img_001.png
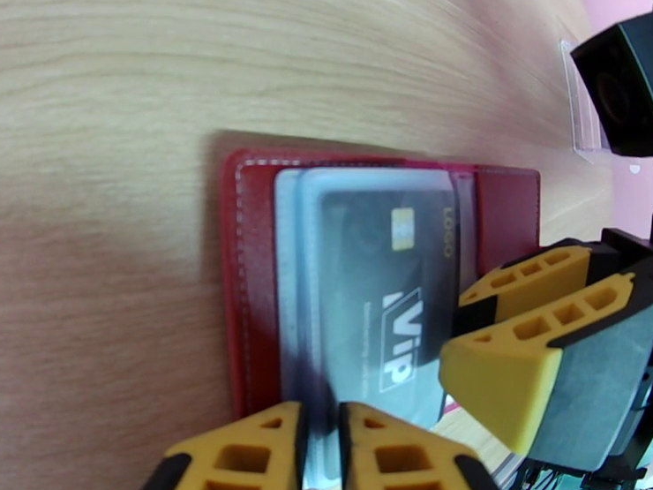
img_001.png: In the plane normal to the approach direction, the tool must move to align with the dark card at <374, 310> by 0.5 in to the right and 0.9 in up.
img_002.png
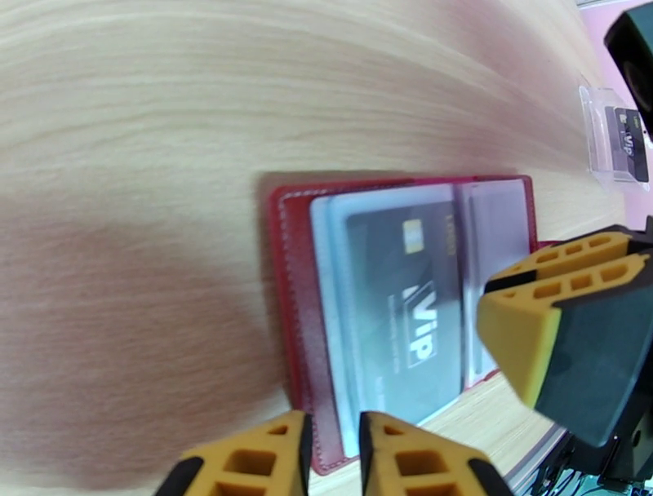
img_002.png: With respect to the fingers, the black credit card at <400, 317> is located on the right.
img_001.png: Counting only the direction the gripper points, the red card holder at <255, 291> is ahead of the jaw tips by 0.3 in.
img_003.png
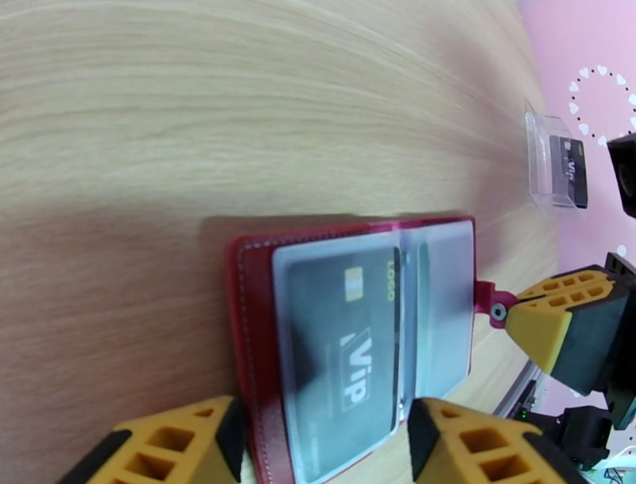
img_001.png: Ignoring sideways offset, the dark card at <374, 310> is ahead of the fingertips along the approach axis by 0.7 in.
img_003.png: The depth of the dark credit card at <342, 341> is 4.3 in.
